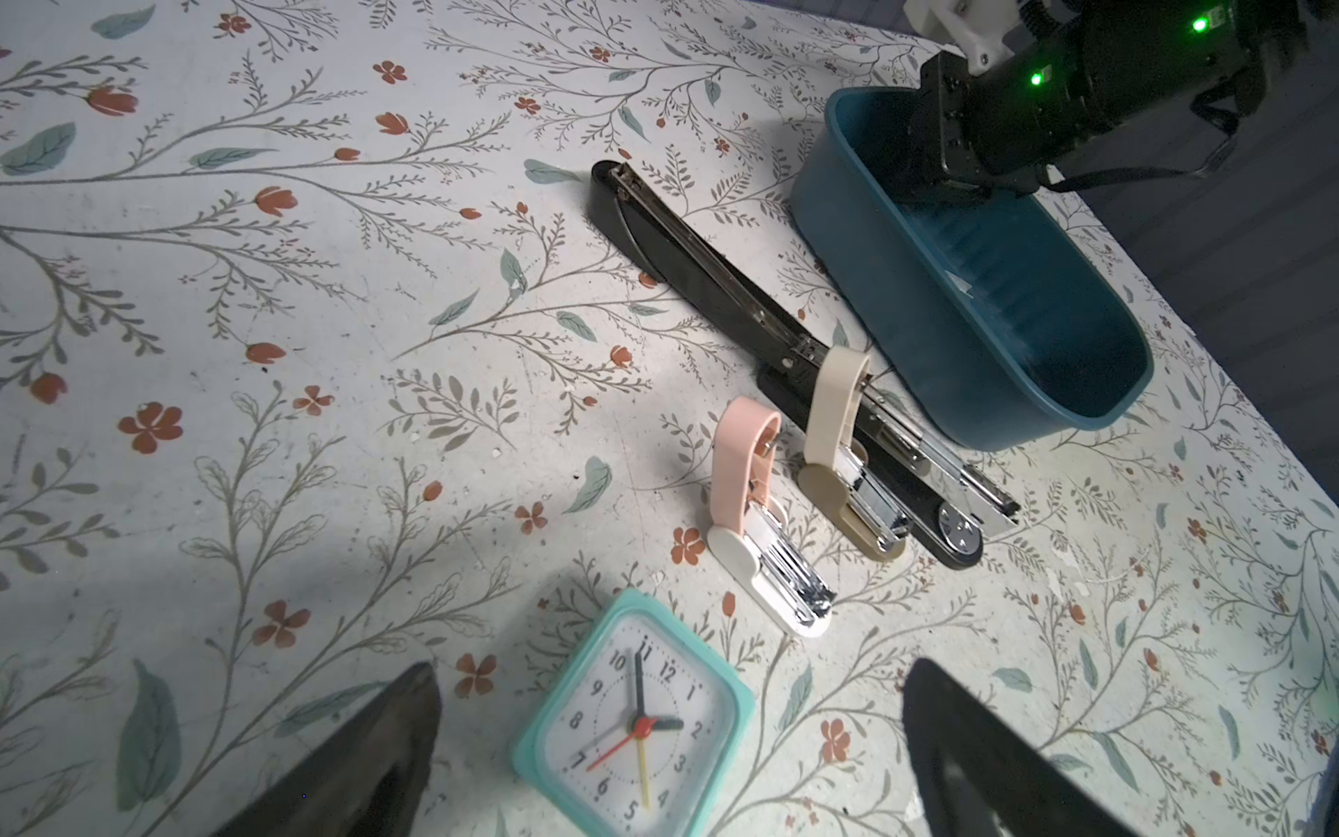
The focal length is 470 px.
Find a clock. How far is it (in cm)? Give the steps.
Position in the image: (625, 748)
Endpoints: (561, 675), (720, 785)
Apparent span = √((720 − 561)² + (785 − 675)²) = 193 px
Actual span ≈ 6.0 cm
Distance from the camera = focal length × actual span / apparent span = 470 × 6.0 / 193 = 14.6 cm
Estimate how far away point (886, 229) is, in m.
0.274
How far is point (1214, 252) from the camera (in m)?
0.528
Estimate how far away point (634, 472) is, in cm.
21.6
